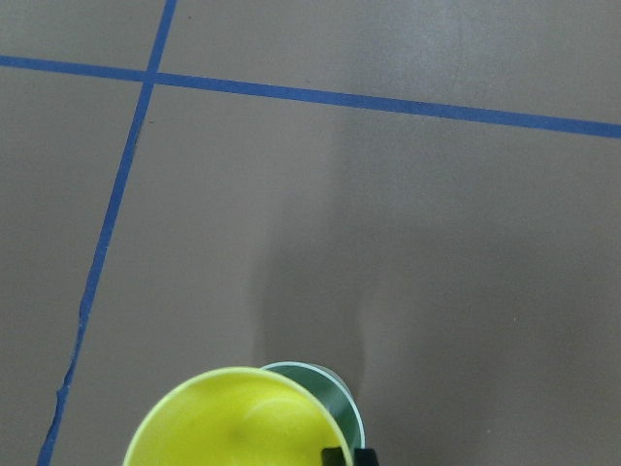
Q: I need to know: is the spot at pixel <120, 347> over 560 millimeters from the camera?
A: nope
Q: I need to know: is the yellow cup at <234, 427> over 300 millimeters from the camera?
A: nope
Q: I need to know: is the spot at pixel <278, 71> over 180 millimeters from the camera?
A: yep
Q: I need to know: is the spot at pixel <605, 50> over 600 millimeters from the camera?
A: nope
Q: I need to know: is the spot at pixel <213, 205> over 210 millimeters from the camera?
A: yep
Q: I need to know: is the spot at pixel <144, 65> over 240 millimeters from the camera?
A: yep
